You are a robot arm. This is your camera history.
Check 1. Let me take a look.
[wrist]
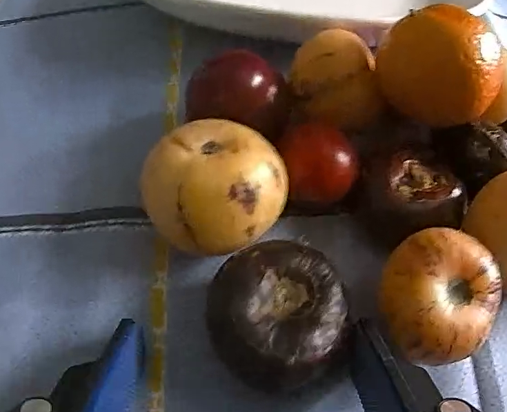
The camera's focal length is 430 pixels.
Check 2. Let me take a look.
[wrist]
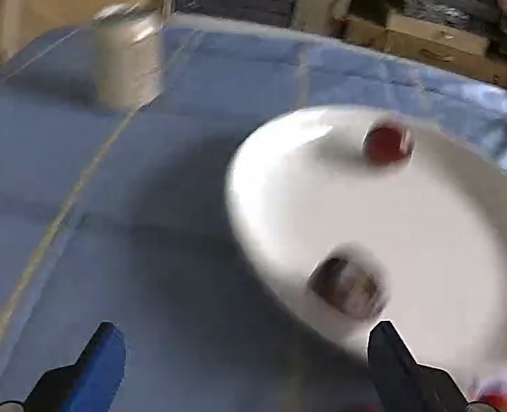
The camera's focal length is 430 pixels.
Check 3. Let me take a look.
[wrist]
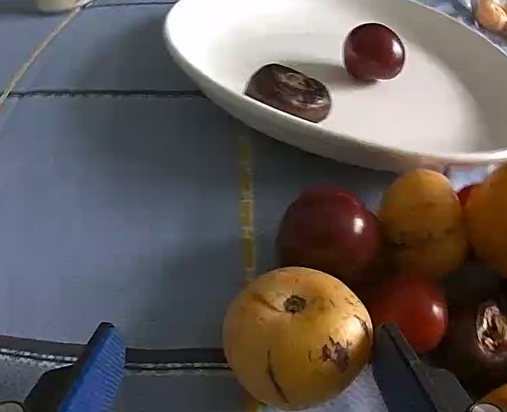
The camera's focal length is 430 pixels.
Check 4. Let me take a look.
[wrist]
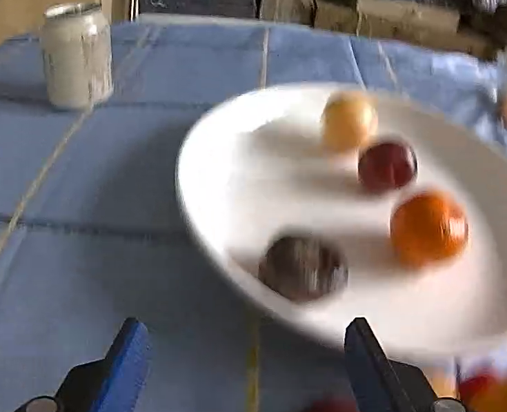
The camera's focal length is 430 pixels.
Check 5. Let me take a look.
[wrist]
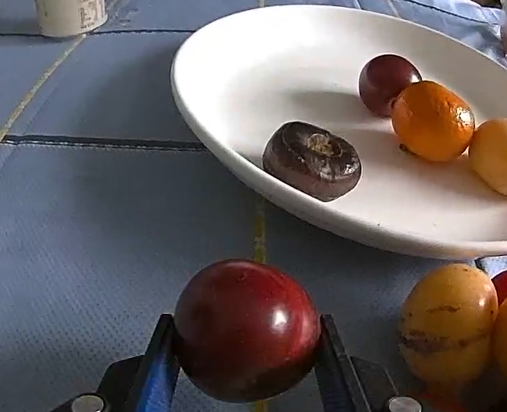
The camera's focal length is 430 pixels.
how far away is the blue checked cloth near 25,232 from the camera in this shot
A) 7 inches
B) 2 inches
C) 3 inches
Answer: A
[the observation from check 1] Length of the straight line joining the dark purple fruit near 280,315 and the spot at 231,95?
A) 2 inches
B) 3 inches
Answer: B
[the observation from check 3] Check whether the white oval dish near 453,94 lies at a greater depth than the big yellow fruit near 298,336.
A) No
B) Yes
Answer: B
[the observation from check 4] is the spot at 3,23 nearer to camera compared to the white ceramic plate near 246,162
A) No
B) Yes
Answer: A
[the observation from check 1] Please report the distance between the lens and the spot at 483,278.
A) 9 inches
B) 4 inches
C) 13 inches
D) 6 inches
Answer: B
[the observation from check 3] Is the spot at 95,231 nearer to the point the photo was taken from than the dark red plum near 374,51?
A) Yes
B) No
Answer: A
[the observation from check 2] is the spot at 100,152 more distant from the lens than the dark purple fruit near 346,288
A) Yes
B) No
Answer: A
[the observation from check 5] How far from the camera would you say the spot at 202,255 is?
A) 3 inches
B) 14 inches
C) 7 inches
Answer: C
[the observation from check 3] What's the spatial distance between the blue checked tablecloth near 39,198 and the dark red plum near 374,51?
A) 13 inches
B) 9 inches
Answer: B
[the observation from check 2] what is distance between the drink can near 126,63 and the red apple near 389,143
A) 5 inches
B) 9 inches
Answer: B
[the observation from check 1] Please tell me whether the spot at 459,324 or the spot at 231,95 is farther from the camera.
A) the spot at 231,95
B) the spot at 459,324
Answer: A
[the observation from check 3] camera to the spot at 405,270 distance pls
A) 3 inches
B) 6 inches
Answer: B
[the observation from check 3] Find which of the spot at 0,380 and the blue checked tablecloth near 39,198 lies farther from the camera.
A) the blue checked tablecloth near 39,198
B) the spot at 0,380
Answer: A
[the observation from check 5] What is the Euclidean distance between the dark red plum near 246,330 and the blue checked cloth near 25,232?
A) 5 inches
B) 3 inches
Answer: A
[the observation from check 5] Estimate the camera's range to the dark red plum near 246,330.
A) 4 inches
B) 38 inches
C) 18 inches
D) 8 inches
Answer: A
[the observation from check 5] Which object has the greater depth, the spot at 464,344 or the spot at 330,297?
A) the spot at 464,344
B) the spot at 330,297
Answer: B
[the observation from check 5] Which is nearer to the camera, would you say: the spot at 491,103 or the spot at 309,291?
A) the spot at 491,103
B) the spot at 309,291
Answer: B
